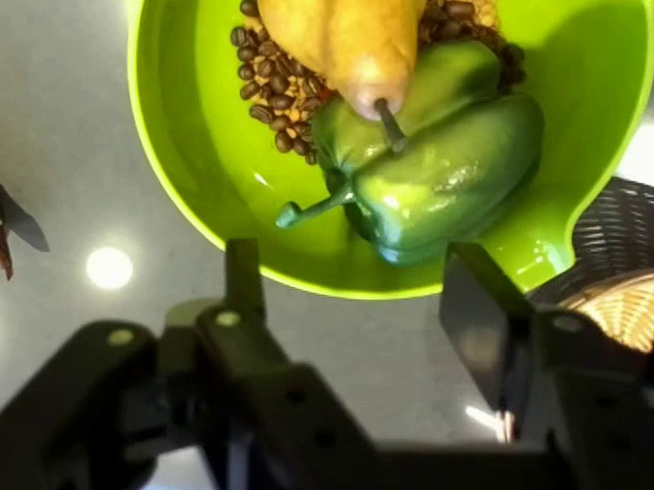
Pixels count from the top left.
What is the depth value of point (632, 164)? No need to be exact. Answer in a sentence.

It's 38 centimetres away.

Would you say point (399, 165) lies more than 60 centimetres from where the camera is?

No

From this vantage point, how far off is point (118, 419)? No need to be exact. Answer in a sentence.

It's 10 centimetres away.

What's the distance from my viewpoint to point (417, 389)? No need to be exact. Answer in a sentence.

I'd estimate 44 centimetres.

